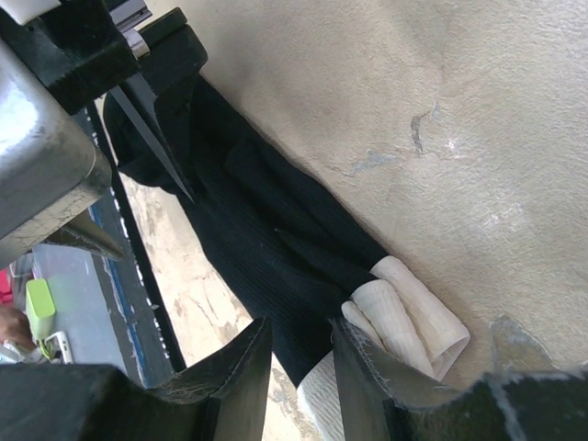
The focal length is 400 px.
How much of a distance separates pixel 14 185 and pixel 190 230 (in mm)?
199

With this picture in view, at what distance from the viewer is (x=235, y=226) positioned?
193 mm

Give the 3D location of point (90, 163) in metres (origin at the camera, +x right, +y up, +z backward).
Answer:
(-0.037, 0.010, -0.075)

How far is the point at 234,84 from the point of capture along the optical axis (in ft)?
0.647

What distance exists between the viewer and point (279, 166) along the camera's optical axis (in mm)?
178

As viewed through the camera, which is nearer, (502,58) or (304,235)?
(502,58)

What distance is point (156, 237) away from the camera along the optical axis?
1.011 ft

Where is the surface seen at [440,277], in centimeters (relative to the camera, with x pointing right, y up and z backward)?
(4.8, -1.9, -12.8)

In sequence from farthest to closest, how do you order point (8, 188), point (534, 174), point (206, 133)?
1. point (206, 133)
2. point (534, 174)
3. point (8, 188)

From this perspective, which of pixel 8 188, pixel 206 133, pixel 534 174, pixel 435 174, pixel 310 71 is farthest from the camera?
pixel 206 133

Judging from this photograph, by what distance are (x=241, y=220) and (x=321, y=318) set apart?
0.061 metres

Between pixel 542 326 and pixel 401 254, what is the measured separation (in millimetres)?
48

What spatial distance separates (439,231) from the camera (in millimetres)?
125

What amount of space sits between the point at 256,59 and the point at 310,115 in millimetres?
44

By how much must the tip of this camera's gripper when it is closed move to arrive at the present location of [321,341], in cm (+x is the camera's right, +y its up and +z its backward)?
(0.8, -1.1, -1.5)

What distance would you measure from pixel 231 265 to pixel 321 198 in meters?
0.067

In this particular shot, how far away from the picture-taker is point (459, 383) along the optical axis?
0.420 feet

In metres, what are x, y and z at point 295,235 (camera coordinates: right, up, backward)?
(0.001, -0.007, -0.172)

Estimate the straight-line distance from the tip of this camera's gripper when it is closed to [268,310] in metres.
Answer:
0.038

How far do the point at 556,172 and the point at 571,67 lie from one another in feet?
0.082

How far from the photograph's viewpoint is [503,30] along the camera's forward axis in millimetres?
102

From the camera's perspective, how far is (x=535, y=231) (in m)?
0.104

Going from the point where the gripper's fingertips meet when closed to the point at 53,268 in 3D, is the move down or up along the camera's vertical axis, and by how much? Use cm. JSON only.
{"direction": "down", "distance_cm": 3.7}

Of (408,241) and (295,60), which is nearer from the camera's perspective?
(408,241)

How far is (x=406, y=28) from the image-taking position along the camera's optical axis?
0.123 meters

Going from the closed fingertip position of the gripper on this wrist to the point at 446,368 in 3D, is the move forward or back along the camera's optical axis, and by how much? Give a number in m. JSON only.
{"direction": "back", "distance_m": 0.020}

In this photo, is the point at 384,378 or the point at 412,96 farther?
the point at 412,96
